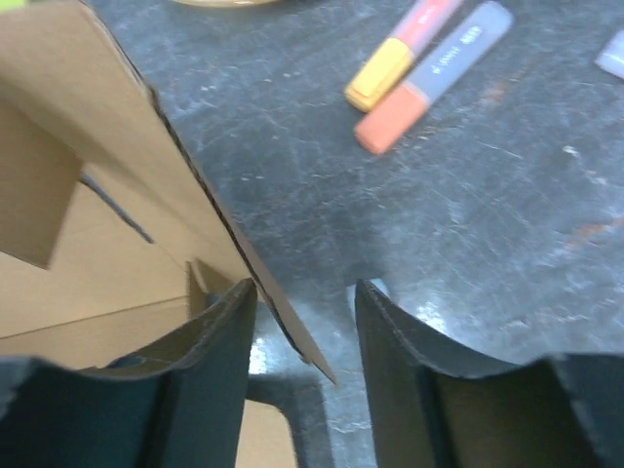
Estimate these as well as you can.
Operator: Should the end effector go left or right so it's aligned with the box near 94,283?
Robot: left
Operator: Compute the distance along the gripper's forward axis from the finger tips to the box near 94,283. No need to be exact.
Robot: 5 centimeters
